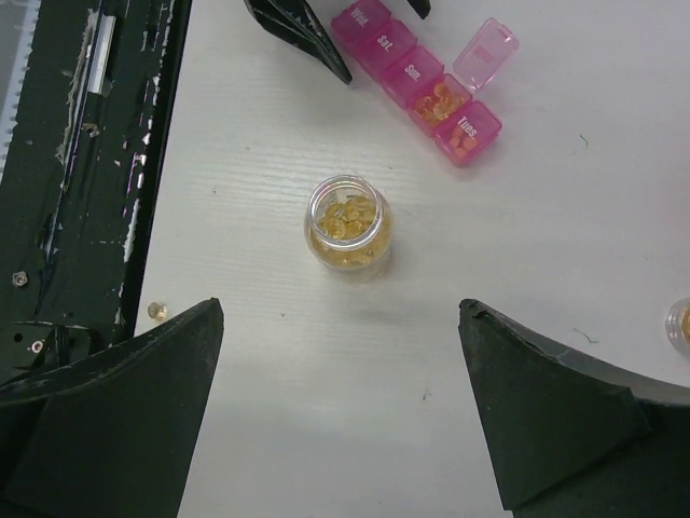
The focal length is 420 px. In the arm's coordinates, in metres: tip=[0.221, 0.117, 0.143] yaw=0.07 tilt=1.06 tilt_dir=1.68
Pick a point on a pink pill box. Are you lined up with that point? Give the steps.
Pink pill box: at (437, 99)
Spot straight below the gripper: (355, 320)
Gap right in the picture ≈ 0.058 m
Gap up in the picture ≈ 0.148 m
Picture right, in the arm's axes = (cos(yaw), sin(yaw)) = (cos(0.07), sin(0.07)) = (0.998, 0.070)
Picture up, in the arm's axes = (-sin(yaw), cos(yaw)) = (-0.070, 0.998)
Move = gap right × picture right + gap up × picture up = 0.058 × (0.998, 0.070) + 0.148 × (-0.070, 0.998) = (0.048, 0.152) m
New position = tip + move = (0.221, 0.117) + (0.048, 0.152) = (0.269, 0.269) m
Length of the move = √(0.048² + 0.152²) = 0.159 m
Lined up (within 0.02 m)? 0.159 ≥ 0.02, so no
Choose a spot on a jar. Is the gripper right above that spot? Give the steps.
Jar: at (679, 315)
Spot straight below the gripper: (355, 320)
Gap right in the picture ≈ 0.208 m
Gap up in the picture ≈ 0.002 m
Picture right, in the arm's axes = (cos(yaw), sin(yaw)) = (cos(0.07), sin(0.07)) = (0.998, 0.070)
Picture up, in the arm's axes = (-sin(yaw), cos(yaw)) = (-0.070, 0.998)
Move = gap right × picture right + gap up × picture up = 0.208 × (0.998, 0.070) + 0.002 × (-0.070, 0.998) = (0.207, 0.017) m
New position = tip + move = (0.221, 0.117) + (0.207, 0.017) = (0.428, 0.134) m
Length of the move = √(0.207² + 0.017²) = 0.208 m
Lined up (within 0.02 m)? 0.208 ≥ 0.02, so no
